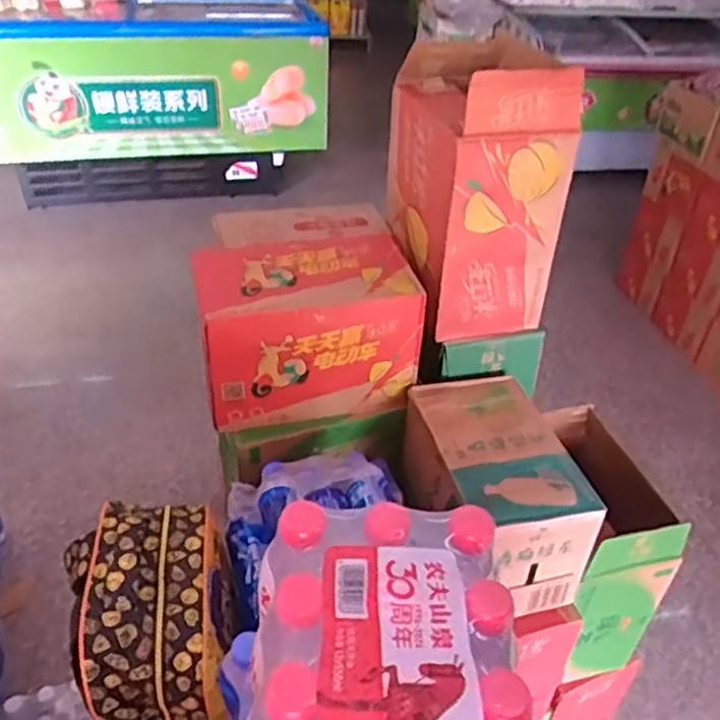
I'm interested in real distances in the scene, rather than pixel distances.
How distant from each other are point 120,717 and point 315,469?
1.276ft

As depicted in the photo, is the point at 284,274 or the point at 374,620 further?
the point at 284,274

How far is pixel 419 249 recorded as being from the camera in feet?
3.770

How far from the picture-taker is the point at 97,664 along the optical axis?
2.508ft

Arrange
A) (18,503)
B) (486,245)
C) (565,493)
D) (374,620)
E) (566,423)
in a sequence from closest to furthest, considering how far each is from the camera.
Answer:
(374,620) → (565,493) → (486,245) → (566,423) → (18,503)

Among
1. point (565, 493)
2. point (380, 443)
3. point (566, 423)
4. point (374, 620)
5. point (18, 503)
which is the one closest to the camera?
point (374, 620)

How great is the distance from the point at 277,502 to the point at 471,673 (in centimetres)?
57.9

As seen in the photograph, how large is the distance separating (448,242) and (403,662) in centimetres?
73.4

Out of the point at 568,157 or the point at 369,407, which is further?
the point at 369,407

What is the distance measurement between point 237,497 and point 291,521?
536 mm

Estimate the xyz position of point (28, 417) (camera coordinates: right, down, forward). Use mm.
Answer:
(-1056, 183, 2179)

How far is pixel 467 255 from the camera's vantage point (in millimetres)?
1070

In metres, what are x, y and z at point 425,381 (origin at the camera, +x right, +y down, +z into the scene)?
(0.112, 0.037, 1.171)

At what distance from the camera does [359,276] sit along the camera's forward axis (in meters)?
1.061

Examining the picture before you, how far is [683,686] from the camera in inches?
67.41

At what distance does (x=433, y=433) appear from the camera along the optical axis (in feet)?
3.525

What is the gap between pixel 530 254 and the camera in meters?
1.096

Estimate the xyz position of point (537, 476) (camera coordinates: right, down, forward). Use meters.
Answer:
(0.258, 0.169, 0.994)

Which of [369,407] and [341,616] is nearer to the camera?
[341,616]

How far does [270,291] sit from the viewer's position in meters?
1.024

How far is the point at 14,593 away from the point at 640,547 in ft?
4.997

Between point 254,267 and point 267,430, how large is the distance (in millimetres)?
271

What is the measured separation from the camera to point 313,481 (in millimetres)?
974
